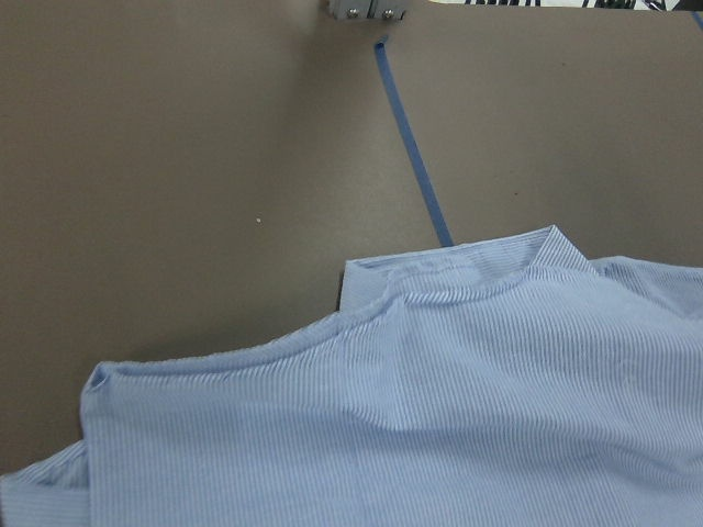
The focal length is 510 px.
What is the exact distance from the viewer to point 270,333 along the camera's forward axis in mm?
308

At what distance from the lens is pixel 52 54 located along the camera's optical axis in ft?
1.184

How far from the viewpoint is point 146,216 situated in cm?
32.3

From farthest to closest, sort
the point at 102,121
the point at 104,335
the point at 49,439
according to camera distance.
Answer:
1. the point at 102,121
2. the point at 104,335
3. the point at 49,439

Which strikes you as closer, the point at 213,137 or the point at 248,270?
the point at 248,270

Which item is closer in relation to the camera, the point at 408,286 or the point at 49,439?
the point at 49,439

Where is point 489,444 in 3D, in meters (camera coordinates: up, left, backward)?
(-0.104, -0.080, -0.299)

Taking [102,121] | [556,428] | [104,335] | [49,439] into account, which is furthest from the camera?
[102,121]

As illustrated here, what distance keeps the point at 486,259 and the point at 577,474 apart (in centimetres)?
14.6

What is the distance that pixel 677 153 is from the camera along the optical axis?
46.2 cm

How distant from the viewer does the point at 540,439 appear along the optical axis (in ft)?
1.005

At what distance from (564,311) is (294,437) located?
0.654 ft

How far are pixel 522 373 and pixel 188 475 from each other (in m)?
0.206

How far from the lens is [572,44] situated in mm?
498

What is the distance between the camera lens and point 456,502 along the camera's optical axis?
28.1 cm

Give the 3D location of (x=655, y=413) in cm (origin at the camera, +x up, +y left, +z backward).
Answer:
(-9.4, -19.4, -32.6)

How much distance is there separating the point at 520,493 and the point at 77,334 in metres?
0.264

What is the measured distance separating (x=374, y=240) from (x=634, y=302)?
19.1 cm

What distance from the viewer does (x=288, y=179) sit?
358mm

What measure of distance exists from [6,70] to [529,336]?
397 millimetres

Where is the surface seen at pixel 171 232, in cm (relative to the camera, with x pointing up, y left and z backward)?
(2.2, 11.3, -32.2)

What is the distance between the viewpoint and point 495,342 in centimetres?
33.2

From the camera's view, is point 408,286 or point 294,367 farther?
point 408,286
